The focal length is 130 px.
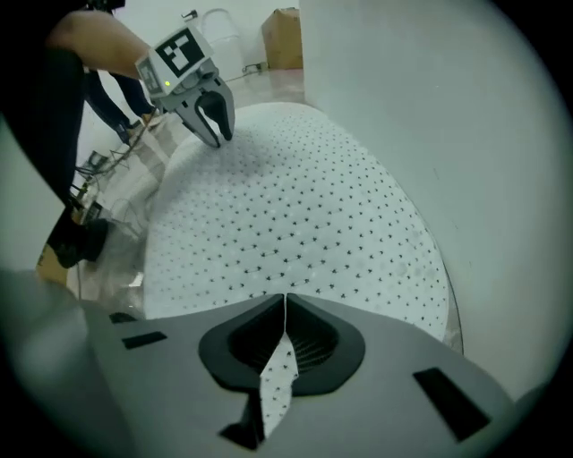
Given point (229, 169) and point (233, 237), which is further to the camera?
point (229, 169)

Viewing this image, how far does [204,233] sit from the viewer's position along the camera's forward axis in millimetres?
153

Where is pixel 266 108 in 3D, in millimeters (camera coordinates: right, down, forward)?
(-51, -328, 295)

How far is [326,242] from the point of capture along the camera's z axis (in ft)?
0.437

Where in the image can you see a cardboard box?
[282, 40]

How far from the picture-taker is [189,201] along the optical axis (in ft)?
0.590

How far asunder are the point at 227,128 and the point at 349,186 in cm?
23.2

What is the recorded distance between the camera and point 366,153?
181mm

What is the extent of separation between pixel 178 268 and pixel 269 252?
12.0cm

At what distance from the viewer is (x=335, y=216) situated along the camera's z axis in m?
0.143

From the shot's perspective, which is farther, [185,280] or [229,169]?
[229,169]

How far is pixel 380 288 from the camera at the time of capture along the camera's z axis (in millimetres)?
109

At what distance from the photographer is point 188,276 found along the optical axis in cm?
13.4

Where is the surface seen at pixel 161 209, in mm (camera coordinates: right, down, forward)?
(-214, -33, 184)

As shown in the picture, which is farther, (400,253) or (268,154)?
(268,154)

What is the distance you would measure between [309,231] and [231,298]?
0.349 ft

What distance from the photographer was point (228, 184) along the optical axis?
0.181 metres

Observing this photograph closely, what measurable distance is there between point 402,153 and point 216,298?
0.279m
